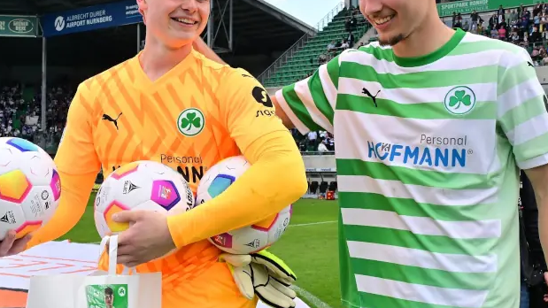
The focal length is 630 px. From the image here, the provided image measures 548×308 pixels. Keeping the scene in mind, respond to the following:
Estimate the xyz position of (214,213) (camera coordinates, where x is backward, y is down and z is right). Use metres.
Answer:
(-1.92, 0.18, -0.18)

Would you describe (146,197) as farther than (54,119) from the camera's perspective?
No

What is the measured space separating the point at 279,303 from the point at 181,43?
39.5 inches

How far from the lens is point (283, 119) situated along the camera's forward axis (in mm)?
2491

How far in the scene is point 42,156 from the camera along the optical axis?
2265mm

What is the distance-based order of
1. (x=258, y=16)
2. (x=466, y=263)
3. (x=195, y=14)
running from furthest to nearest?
(x=258, y=16)
(x=195, y=14)
(x=466, y=263)

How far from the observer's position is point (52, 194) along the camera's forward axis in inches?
87.3

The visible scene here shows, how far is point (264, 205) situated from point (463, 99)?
71 centimetres

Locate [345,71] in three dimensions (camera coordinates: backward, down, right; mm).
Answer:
(-2257, -297, 258)

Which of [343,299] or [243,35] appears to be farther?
[243,35]

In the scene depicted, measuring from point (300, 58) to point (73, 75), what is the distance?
1737 cm

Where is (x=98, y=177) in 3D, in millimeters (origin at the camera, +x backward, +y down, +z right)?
(-2812, 104, -770)

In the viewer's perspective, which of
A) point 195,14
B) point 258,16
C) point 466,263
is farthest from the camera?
point 258,16

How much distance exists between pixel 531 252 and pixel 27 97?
45.4 metres

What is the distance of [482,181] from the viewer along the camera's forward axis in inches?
75.2

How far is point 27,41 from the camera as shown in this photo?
4179 cm

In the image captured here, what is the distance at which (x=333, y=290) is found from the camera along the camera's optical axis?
7.42 meters

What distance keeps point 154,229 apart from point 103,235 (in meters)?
0.32

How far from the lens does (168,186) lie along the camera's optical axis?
6.73ft

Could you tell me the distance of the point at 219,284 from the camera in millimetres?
2190

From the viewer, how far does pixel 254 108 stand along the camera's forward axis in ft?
7.11

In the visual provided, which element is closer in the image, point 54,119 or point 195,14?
point 195,14

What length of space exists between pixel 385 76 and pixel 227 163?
61 centimetres
